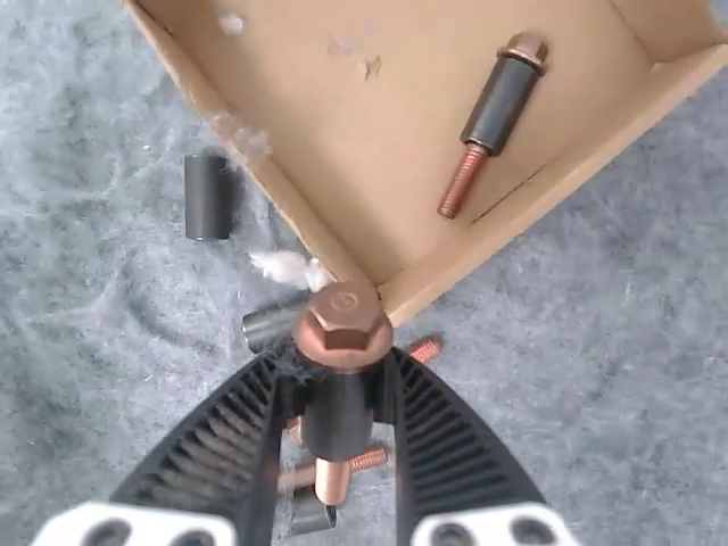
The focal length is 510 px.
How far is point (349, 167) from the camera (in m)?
0.221
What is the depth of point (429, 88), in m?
0.218
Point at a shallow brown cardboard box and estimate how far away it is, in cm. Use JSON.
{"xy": [357, 171], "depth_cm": 22.1}
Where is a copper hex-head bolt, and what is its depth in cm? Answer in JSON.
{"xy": [519, 67], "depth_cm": 20.1}
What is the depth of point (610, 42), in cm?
21.4
